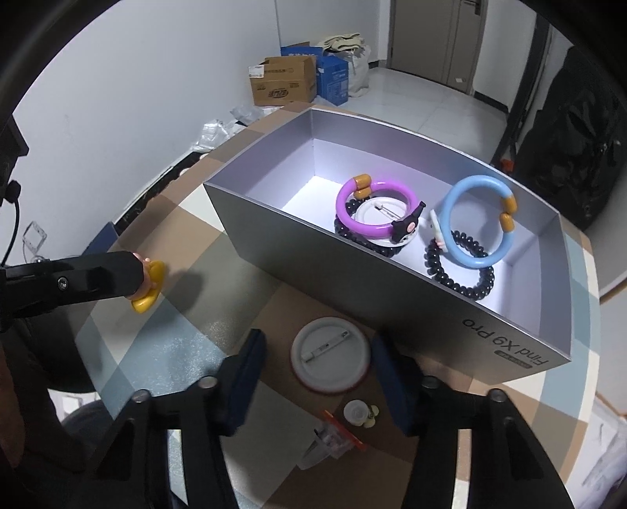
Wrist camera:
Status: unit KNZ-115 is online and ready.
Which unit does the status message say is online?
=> KNZ-115
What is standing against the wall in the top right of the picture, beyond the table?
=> A large black bag or cover
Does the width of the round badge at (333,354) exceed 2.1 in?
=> No
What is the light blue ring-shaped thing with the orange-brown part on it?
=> A bracelet or hair tie
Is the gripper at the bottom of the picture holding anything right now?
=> No, its jaws are open and don't appear to be holding anything.
